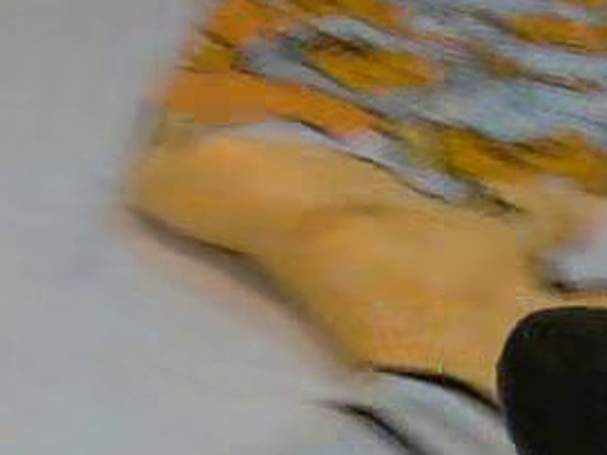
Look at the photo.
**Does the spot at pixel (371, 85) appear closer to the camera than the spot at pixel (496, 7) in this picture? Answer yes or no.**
yes

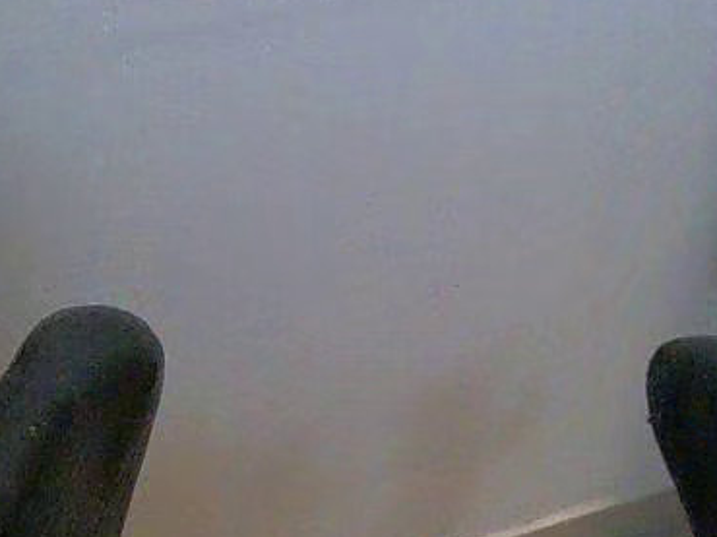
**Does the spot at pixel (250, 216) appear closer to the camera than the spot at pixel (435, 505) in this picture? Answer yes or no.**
yes

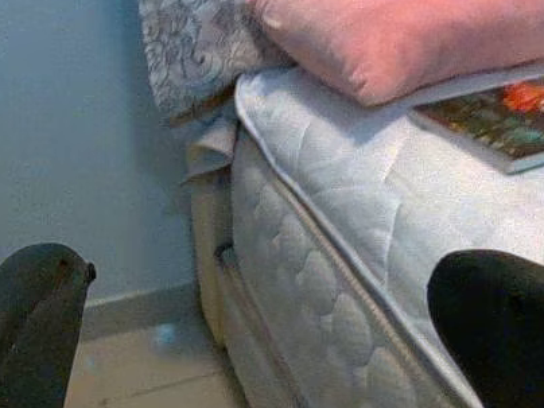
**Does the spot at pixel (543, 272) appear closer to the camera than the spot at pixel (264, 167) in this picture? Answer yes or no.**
yes

